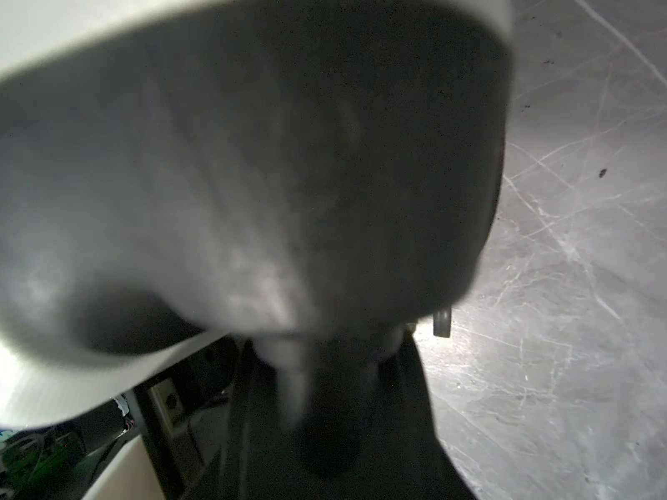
Operator: Tell me which of the surface at 449,384 and the surface at 620,267 is more distant from the lens.
Robot: the surface at 449,384
Operator: Tell me which of the surface at 585,465 and the surface at 96,398 is more distant from the lens.
Robot: the surface at 585,465
Operator: the camera and the surface at 437,354 more than 0.2 m apart?
Robot: yes
